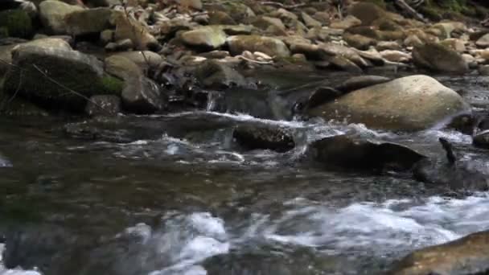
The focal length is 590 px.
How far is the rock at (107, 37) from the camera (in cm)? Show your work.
Endpoints: (99, 36), (114, 36)
Real span ≈ 25.8 cm
Span in the image = 114 - 99 = 15 px
Depth = focal length × real span / span in the image = 590 × 25.8 / 15 = 1014.8 cm
